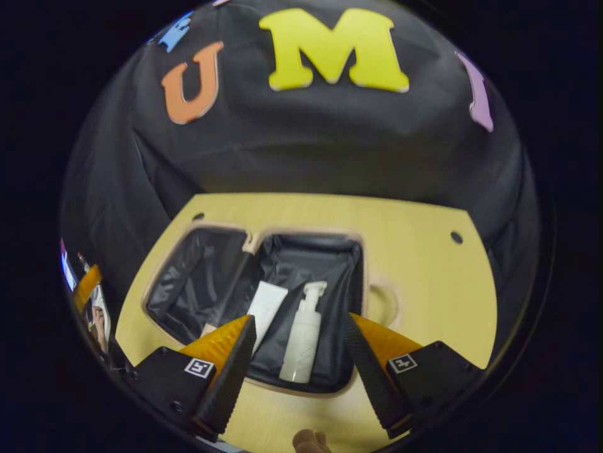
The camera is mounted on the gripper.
Q1. Estimate depth: the spot at column 158, row 287. I need it in m.
A1. 0.363 meters

Q2. Please verify whether the lens is less than 0.25 meters from the spot at column 167, row 306. Yes or no?
A2. No

Q3. Guess how far the spot at column 358, row 353 is from the lens. I need it in m.
A3. 0.104 meters

Q4. How distant is the spot at column 158, row 287 from the spot at column 146, row 303 in m?
A4. 0.058 meters

Q5. How far into the scene is the spot at column 292, row 270, counting from the camera in m?
A5. 0.398 meters

Q6. From this vantage point, how far off is the spot at column 146, row 303 in m?
A6. 0.334 meters

Q7. Range to the spot at column 215, row 375 in m?
A7. 0.066 meters

Q8. What's the camera's distance to the spot at column 229, row 336 in m?
A8. 0.106 meters

